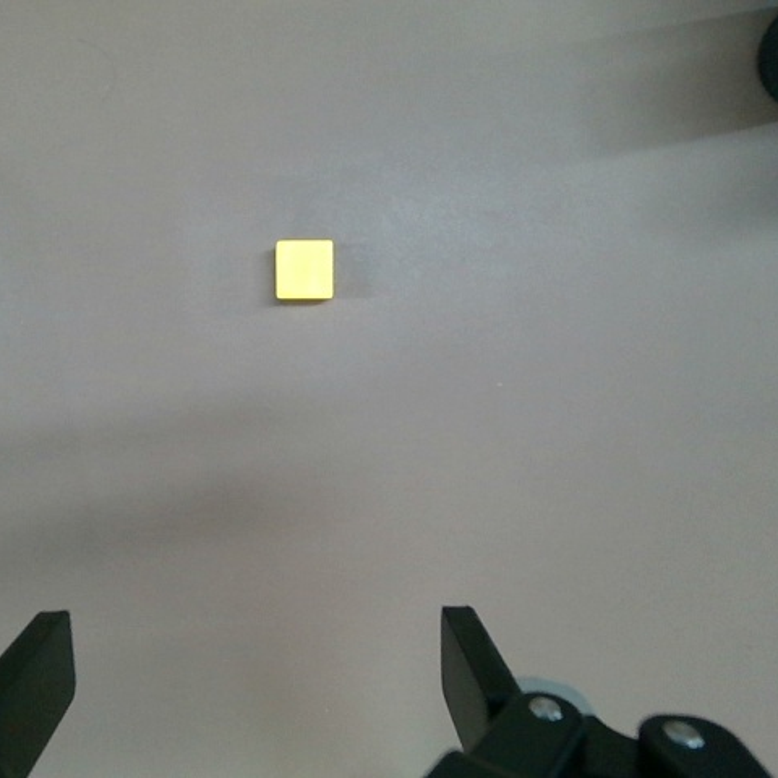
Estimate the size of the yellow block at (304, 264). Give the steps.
Actual size ≈ 5.1 cm
Endpoints: (304, 240), (304, 299)
Apparent size = 299 - 240 = 59 px
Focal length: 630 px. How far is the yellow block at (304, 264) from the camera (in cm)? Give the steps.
Depth = focal length × actual size / apparent size = 630 × 5.1 / 59 = 54.5 cm
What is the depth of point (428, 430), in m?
0.60
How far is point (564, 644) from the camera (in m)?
0.63
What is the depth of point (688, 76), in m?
0.56
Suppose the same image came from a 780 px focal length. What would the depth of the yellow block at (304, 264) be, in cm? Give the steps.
Depth = focal length × actual size / apparent size = 780 × 5.1 / 59 = 67.4 cm
